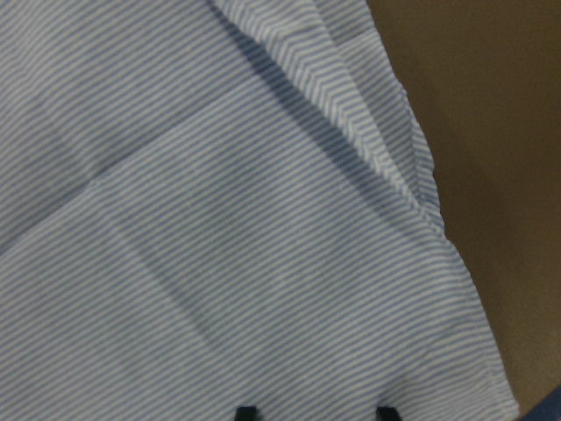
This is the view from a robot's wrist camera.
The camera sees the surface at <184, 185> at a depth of 16 cm.
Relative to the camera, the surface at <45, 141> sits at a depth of 16 cm.
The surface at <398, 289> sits 16 cm from the camera.
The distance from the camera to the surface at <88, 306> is 16 cm.
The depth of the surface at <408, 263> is 16 cm.
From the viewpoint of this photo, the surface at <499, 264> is 16 cm away.
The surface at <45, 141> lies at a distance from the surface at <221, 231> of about 8 cm.
